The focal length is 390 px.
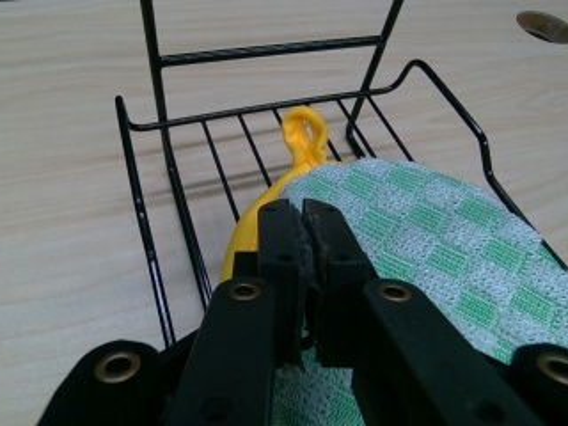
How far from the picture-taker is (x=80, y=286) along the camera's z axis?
0.522 feet

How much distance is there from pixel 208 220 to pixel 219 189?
0.020 m

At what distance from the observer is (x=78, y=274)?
16.2cm

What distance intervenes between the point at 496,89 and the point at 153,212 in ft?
0.811

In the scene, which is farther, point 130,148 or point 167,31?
point 167,31

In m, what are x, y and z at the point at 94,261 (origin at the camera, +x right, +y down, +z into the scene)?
(-0.084, 0.022, 0.166)

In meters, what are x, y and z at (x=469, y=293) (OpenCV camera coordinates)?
(0.053, 0.023, 0.112)

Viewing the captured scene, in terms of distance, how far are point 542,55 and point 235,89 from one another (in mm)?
247

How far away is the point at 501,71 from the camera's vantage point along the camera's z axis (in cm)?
29.0

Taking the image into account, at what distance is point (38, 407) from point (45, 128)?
0.141m

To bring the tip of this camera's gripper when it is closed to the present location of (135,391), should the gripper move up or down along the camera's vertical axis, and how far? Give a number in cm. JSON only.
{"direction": "down", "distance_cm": 1.7}

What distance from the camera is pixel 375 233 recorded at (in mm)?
106

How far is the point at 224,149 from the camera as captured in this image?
0.211 m

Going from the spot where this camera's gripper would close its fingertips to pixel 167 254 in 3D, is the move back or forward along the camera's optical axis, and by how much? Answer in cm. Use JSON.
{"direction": "forward", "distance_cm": 5.9}

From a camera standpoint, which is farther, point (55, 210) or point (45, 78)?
point (45, 78)

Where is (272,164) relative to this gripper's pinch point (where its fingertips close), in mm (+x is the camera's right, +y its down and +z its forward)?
(-10, -34, 97)

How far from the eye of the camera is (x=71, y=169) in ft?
0.624

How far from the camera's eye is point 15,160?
18.8cm

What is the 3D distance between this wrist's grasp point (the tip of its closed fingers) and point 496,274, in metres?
0.060

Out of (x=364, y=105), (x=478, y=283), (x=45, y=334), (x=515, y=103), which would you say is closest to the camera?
(x=478, y=283)

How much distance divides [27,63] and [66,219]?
0.123m

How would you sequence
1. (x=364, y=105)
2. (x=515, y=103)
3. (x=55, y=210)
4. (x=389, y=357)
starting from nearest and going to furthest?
(x=389, y=357), (x=55, y=210), (x=364, y=105), (x=515, y=103)

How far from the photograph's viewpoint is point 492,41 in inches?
12.31

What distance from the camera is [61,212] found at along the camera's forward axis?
0.176 m

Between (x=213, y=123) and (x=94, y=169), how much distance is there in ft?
0.230

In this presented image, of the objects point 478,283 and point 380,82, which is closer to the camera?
point 478,283

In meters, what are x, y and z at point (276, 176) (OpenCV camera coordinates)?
(-0.005, -0.019, 0.206)
